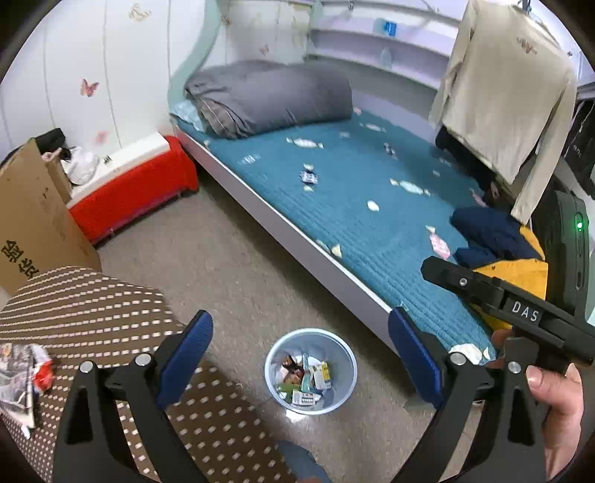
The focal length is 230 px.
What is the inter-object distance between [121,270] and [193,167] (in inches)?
28.51

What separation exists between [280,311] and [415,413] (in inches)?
28.92

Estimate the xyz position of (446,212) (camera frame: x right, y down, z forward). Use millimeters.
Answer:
(568, -137, 746)

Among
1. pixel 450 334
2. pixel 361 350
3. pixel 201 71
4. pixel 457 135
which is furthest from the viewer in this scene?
pixel 201 71

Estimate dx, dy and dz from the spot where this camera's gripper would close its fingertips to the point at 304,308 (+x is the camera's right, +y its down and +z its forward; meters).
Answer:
(0.020, 0.221, 0.805)

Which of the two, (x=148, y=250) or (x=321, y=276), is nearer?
(x=321, y=276)

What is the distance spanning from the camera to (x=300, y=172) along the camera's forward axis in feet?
2.664

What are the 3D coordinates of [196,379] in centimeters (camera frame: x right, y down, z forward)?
(-7.8, 10.0, 14.0)

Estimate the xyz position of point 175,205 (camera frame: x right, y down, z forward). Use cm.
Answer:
(-77.7, -26.8, 126.7)

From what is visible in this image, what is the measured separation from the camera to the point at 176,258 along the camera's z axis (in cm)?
103.6

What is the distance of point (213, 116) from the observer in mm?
853

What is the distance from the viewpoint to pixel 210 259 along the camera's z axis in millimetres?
1052

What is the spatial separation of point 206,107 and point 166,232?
2.304ft

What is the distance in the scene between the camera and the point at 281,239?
0.775 meters

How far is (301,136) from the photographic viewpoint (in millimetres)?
1026

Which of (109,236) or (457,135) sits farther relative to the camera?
(109,236)

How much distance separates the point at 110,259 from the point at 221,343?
843mm

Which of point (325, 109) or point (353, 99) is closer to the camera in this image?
point (325, 109)

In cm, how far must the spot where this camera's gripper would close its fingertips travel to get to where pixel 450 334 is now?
50.7

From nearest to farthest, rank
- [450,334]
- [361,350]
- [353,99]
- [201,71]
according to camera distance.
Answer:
1. [450,334]
2. [361,350]
3. [201,71]
4. [353,99]

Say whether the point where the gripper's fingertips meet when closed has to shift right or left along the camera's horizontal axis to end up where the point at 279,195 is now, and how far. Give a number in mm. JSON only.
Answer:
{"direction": "left", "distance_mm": 64}

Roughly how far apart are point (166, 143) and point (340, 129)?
38.44 inches

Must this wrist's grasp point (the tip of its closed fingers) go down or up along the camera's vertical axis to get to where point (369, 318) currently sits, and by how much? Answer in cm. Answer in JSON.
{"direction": "down", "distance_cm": 16.1}

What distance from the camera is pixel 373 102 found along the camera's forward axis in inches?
53.26

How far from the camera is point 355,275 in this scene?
0.568 m

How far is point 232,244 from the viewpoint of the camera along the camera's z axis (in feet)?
3.669

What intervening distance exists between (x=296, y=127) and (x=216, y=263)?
80.8cm
